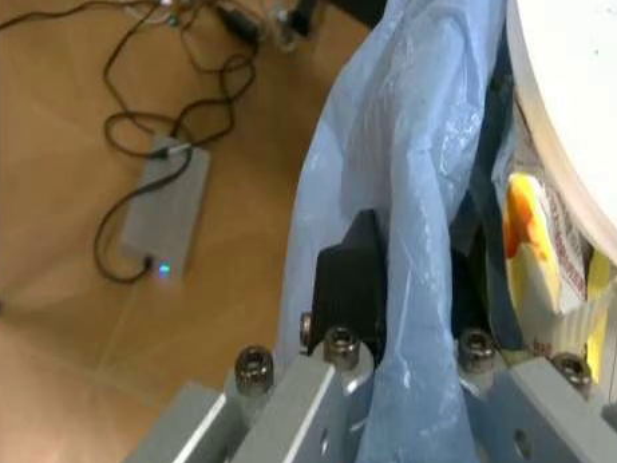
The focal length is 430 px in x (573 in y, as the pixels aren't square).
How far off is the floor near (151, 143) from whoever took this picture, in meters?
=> The depth is 1.069 meters.
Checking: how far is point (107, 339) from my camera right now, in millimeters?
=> It's about 891 millimeters away.
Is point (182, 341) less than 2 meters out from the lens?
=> yes
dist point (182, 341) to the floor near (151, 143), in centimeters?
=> Somewhere around 37.2 centimeters.
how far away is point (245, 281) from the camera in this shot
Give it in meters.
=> 1.036 meters or so.
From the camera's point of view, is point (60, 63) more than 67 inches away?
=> no
